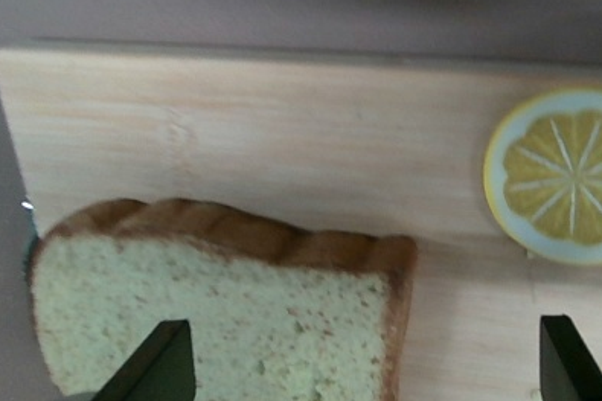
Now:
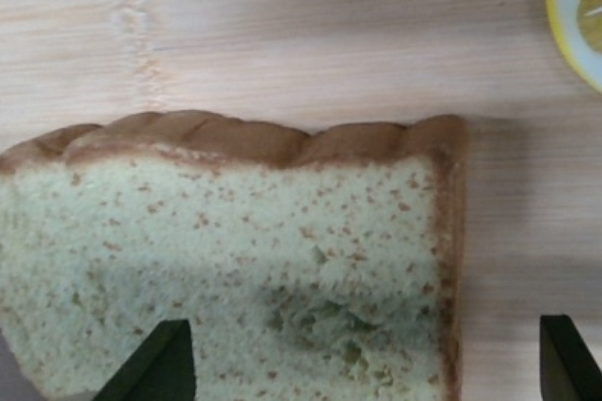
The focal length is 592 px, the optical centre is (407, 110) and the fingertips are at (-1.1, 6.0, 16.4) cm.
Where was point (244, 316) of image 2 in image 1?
[236, 361]
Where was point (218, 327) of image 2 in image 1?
[215, 366]
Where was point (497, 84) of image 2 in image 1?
[444, 220]
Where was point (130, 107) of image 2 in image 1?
[164, 192]
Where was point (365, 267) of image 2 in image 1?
[331, 340]
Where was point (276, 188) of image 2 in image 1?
[272, 278]
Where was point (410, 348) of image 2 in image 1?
[358, 399]
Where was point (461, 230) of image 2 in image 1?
[404, 322]
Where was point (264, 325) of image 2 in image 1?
[250, 370]
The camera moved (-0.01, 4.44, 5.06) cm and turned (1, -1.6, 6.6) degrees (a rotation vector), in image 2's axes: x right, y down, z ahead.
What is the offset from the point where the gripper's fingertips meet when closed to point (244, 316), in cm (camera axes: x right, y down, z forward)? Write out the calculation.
In image 1: (236, 361)
Lens distortion: small
With the camera's turn undone = (236, 361) rotated by (-1, 1.6, -6.6) degrees = (283, 389)
Parallax in y = 389 − 316 = 73 px
Pixels from centre = 389 − 110 = 279 px
Depth = (focal length × move down − pixels from centre × move ahead) ÷ parallax = (592 × 4.44 − 279 × 5.06) ÷ 73 = (2628.48 − 1411.74) ÷ 73 = 1216.74 ÷ 73 = 16.7 cm
Right of the camera = (x − centre x) × depth ÷ focal length = (244 − 407) × 16.7 ÷ 592 = -4.6 cm
Down from the camera = (y − centre y) × depth ÷ focal length = (316 − 110) × 16.7 ÷ 592 = 5.8 cm
Offset = (right, down, depth) − fingertips = (-4.6, 5.8, 16.7) − (-1.1, 6.0, 16.4) = (-3.5, -0.2, 0.3) cm
Between the fingers? maybe
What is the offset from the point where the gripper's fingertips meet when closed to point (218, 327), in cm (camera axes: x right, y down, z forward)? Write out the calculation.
In image 1: (215, 366)
Lens distortion: small
With the camera's turn undone = (215, 366) rotated by (-1, 1.6, -6.6) degrees = (263, 396)
Parallax in y = 396 − 327 = 69 px
Pixels from centre = 396 − 110 = 286 px
Depth = (focal length × move down − pixels from centre × move ahead) ÷ parallax = (592 × 4.44 − 286 × 5.06) ÷ 69 = (2628.48 − 1447.16) ÷ 69 = 1181.32 ÷ 69 = 17.1 cm
Right of the camera = (x − centre x) × depth ÷ focal length = (218 − 407) × 17.1 ÷ 592 = -5.5 cm
Down from the camera = (y − centre y) × depth ÷ focal length = (327 − 110) × 17.1 ÷ 592 = 6.3 cm
Offset = (right, down, depth) − fingertips = (-5.5, 6.3, 17.1) − (-1.1, 6.0, 16.4) = (-4.4, 0.3, 0.7) cm
Between the fingers? maybe
